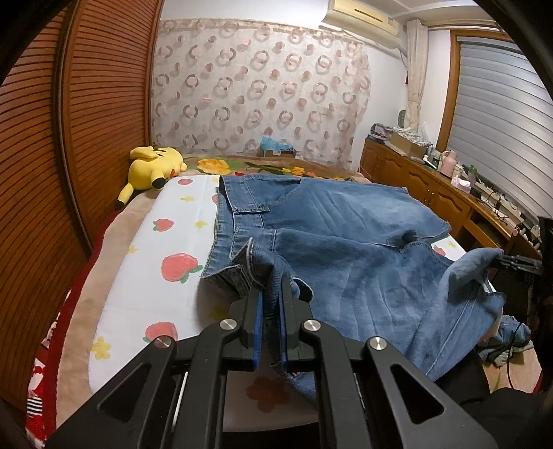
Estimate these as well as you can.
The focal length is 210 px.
Given pixel [325, 313] and pixel [306, 165], the farther one from the lens is pixel [306, 165].
The distance separating pixel [235, 65] and pixel [325, 313] is roughly 2.12 m.
Between pixel [97, 225] and pixel [333, 56], the one closer to the camera is pixel [97, 225].
The real-world distance between pixel [333, 56] and pixel [372, 137] is approximately 0.97 m.
Between pixel [235, 65] and pixel [326, 126], the more distant from the lens is pixel [326, 126].
From the look of it, pixel [372, 137] is 1.96 m from the camera.
Pixel [306, 165] and pixel [326, 126] are 0.80 m apart.
